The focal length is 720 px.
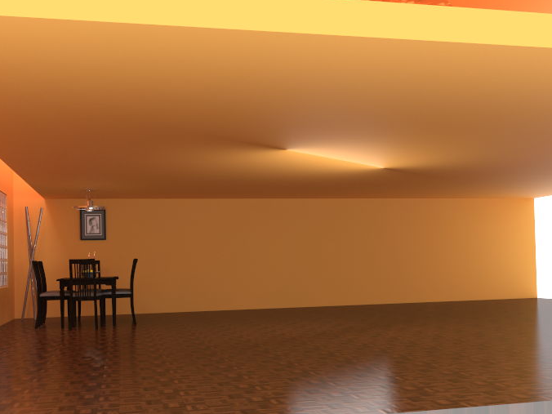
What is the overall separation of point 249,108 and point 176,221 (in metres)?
6.44

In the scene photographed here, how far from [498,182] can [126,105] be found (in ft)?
20.9

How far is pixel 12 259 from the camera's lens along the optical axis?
10.4 meters

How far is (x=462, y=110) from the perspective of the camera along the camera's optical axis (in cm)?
498

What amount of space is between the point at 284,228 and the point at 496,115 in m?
6.46

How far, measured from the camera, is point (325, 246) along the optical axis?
11495 mm

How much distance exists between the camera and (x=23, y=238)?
1057cm

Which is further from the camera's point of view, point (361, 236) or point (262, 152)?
point (361, 236)

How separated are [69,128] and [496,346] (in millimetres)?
3641

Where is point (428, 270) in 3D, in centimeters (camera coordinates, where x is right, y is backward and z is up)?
(252, -1182, -105)

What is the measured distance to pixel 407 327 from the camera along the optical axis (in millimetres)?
7343

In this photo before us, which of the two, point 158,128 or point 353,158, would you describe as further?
point 353,158

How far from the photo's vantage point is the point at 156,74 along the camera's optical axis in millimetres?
3939

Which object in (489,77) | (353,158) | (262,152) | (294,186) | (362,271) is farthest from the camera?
(362,271)

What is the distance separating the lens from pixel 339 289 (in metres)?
11.5

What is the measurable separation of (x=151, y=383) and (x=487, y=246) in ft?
29.3

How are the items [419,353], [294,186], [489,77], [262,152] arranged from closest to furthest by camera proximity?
[489,77] < [419,353] < [262,152] < [294,186]

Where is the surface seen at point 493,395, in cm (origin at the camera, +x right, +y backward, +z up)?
(109, -356, -95)

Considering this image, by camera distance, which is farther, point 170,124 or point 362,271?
point 362,271

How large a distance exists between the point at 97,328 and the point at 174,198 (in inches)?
123

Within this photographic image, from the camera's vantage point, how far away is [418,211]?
1187cm

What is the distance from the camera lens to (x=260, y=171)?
8067 mm

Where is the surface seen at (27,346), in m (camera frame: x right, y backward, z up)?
(-2.24, -6.58, -1.26)
